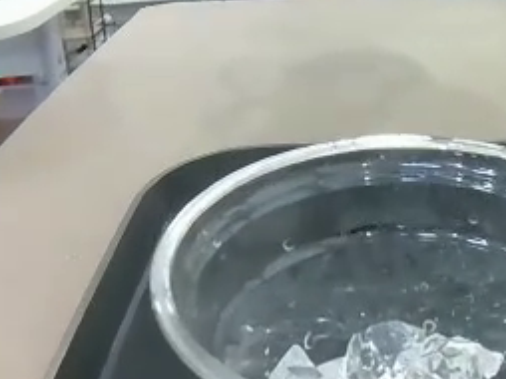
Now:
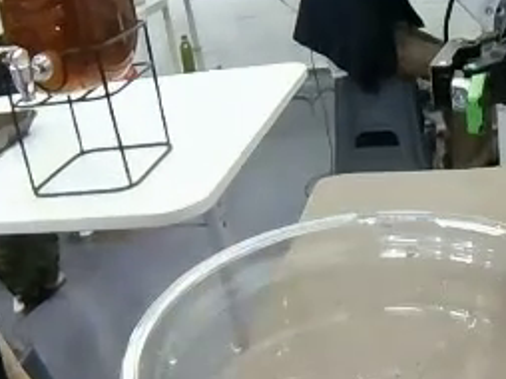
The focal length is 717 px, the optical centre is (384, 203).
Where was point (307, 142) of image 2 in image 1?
hidden
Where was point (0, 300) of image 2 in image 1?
out of view
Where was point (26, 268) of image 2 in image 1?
out of view
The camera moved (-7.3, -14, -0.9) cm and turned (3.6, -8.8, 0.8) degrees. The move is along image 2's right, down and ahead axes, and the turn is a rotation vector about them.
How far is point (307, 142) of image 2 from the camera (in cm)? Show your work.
In image 1: hidden, so can't triangulate
Estimated depth: about 330.9 cm
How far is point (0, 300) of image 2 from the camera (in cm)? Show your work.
In image 1: out of view, so can't triangulate
Estimated depth: about 229.3 cm
